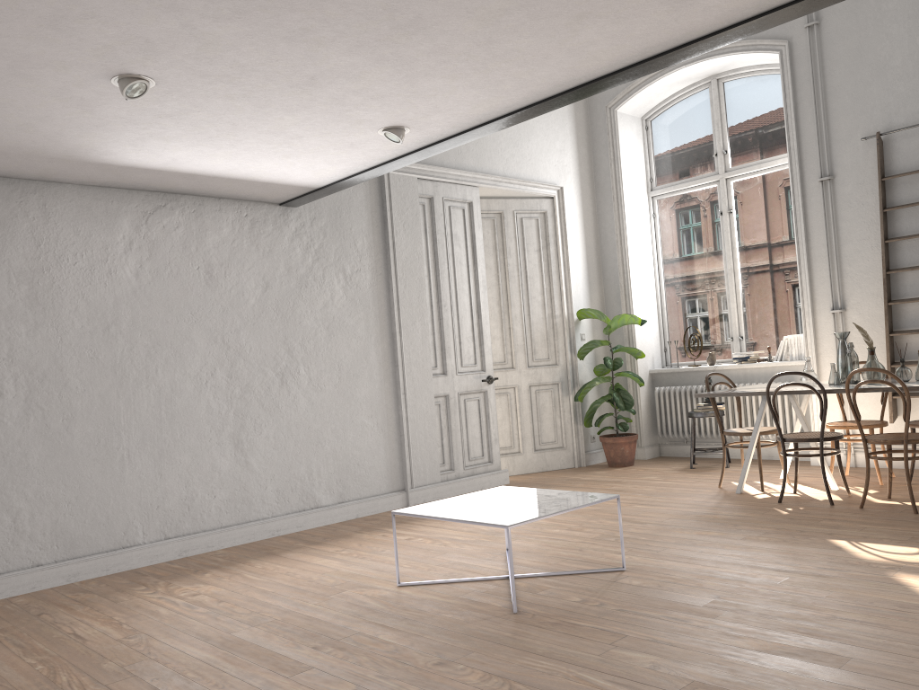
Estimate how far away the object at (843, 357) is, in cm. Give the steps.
Opposite edges: (841, 331), (843, 383)
Actual span ~ 38.7 cm
Apparent span = sqrt((843 - 841)**2 + (383 - 331)**2) = 52 px
Focal length ~ 800 px
Distance = focal length * actual span / apparent span = 800 * 38.7 / 52 = 595.4 cm
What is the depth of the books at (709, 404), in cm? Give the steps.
Opposite edges: (696, 404), (724, 404)
Actual span ~ 27.1 cm
Apparent span = 724 - 696 = 28 px
Distance = focal length * actual span / apparent span = 800 * 27.1 / 28 = 774.3 cm
